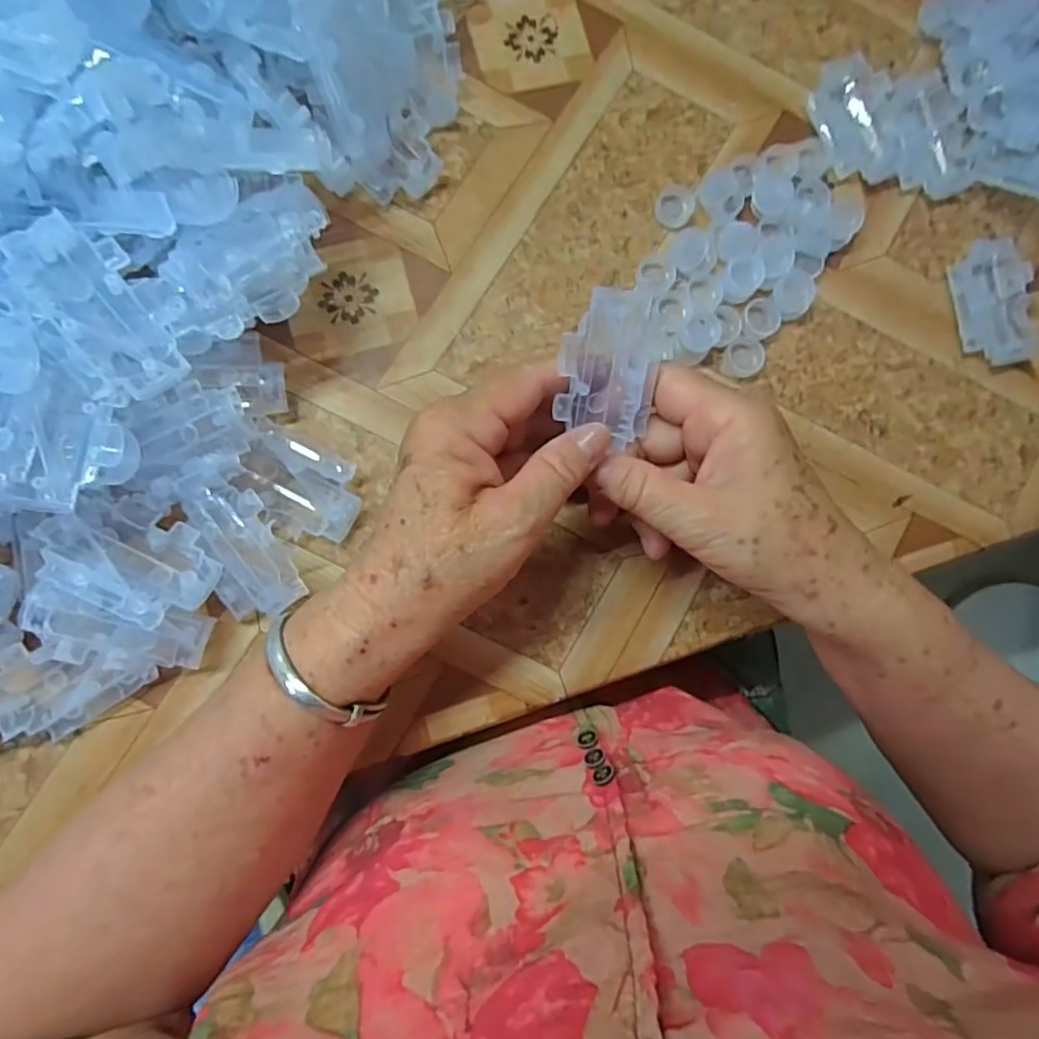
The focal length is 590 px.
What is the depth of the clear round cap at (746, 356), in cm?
32.2
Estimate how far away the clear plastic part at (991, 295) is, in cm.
33.7
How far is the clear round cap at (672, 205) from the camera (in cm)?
32.8
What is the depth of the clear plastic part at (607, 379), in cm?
24.9
